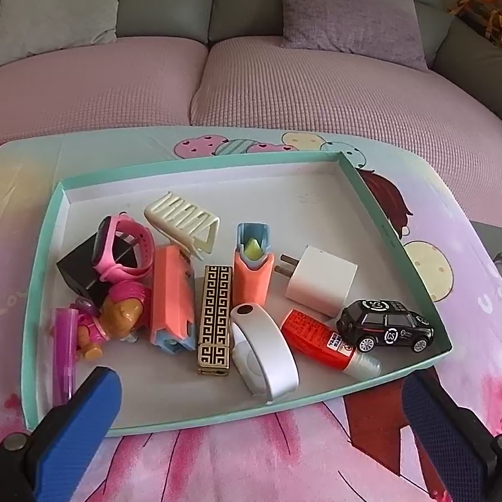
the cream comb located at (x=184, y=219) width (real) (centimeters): 3.3
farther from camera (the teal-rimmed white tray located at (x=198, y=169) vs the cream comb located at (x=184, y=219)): teal-rimmed white tray
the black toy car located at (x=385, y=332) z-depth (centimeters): 21.3
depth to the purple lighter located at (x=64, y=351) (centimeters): 18.5
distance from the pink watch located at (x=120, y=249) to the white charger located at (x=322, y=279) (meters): 0.149
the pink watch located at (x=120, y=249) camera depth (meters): 0.237
